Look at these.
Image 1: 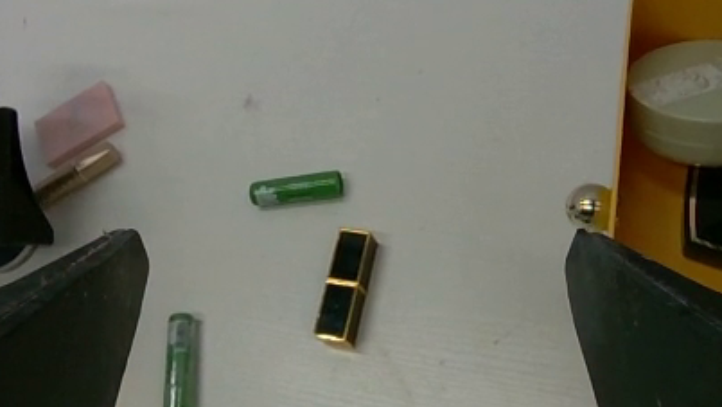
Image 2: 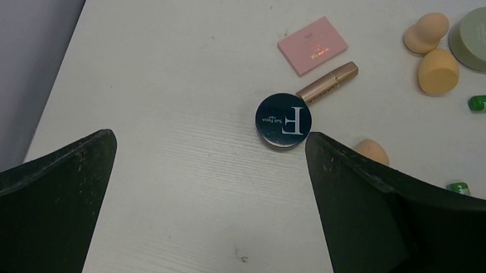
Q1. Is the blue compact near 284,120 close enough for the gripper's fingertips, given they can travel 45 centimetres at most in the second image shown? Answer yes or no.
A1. yes

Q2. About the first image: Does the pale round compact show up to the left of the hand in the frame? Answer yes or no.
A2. no

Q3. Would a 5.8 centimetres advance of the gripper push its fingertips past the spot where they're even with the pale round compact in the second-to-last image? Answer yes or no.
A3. no

